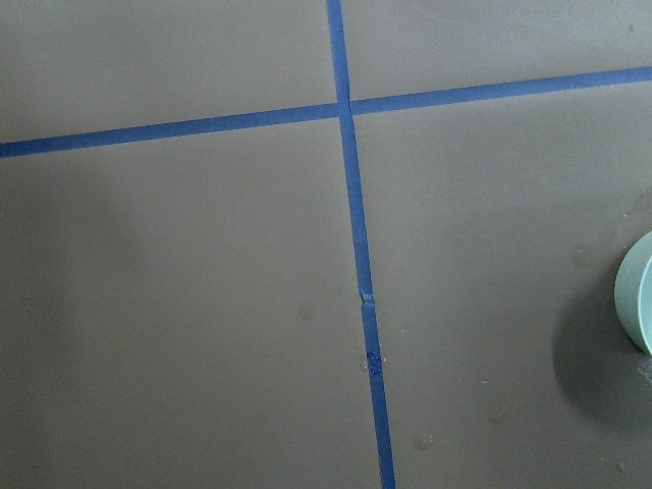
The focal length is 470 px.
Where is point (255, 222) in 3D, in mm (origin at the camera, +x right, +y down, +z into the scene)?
(-49, -17, 328)

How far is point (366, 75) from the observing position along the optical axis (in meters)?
0.32

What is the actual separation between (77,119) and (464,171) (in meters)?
0.27

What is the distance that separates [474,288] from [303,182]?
0.461ft

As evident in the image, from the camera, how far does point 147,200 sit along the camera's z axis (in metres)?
0.33

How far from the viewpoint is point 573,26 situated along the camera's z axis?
324mm

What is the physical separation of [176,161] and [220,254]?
70mm

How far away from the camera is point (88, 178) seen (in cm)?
32.4

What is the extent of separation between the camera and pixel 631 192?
13.00 inches

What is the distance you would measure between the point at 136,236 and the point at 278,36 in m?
0.17

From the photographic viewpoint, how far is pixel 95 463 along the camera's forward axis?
33.5cm

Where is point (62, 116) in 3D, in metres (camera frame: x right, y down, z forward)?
(-0.180, -0.089, 0.322)

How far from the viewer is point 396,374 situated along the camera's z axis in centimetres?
33.5

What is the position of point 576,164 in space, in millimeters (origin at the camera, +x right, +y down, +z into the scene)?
(173, -58, 329)

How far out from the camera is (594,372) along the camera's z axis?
1.105 ft

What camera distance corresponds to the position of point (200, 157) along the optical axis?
0.33m

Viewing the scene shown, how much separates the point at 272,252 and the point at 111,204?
115 mm

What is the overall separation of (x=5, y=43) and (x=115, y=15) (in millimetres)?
77
